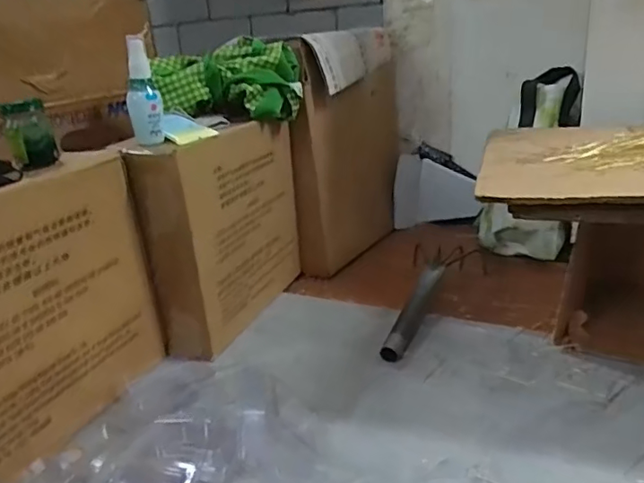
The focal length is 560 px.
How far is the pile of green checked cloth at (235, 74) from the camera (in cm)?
77.3
